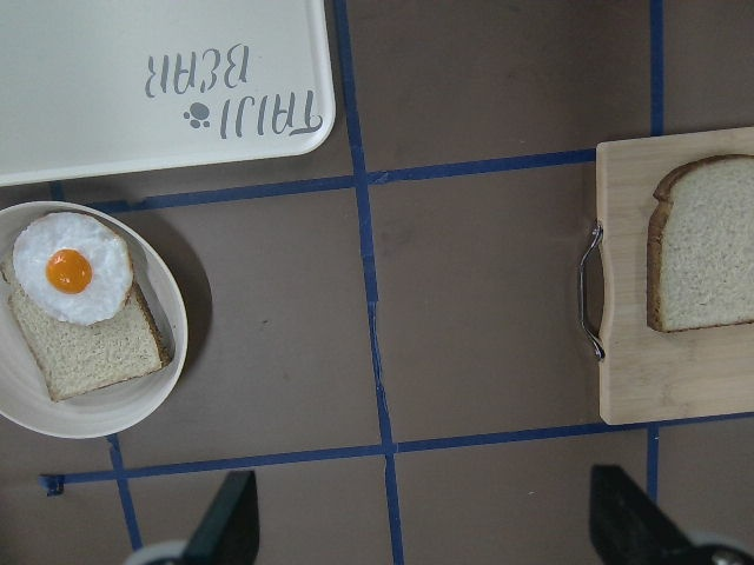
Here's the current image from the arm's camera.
Q: Tool tip moves 0.12 m along its heading. Still short of the plate @ x=106, y=411 afterwards? (Y/N)
A: Y.
Q: Relative to my gripper, is the plate @ x=106, y=411 on the left or the right? Tell me briefly.
A: My answer: left.
